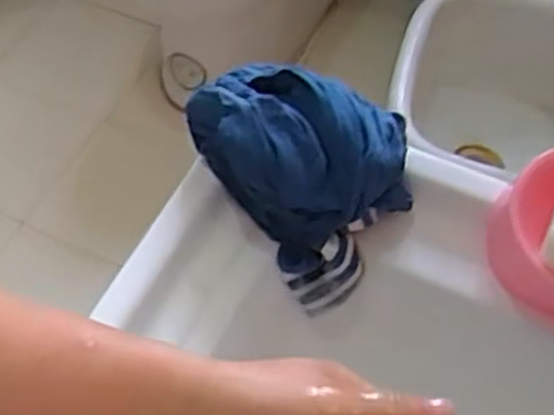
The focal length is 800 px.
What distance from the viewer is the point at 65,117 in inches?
68.57

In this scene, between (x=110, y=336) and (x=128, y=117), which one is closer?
(x=110, y=336)

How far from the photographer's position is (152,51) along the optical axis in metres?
1.806

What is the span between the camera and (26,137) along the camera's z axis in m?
1.744

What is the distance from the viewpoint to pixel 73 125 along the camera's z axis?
1.741 meters

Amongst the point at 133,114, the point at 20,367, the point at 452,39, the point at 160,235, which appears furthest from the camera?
the point at 133,114

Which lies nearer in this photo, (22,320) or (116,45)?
(22,320)

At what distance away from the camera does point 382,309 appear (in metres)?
0.583

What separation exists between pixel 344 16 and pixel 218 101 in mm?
1522

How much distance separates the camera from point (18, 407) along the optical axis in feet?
1.092

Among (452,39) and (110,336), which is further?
(452,39)

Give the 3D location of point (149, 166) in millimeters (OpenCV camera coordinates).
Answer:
(-280, -90, 1732)

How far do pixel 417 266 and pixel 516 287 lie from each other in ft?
0.230

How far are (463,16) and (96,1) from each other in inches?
36.62

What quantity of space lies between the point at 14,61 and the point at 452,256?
4.845ft

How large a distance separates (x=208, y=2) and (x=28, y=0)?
0.473m

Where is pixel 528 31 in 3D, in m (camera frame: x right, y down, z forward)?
(0.421, -0.295, 1.362)

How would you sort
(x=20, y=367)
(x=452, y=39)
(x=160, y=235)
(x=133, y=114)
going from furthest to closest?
(x=133, y=114)
(x=452, y=39)
(x=160, y=235)
(x=20, y=367)

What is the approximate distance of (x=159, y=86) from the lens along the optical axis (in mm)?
1744

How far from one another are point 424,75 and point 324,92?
934 mm

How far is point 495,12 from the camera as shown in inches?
53.61

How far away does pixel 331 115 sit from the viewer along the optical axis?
1.769 feet

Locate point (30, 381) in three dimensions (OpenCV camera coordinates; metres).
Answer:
(-0.105, 0.074, 0.331)
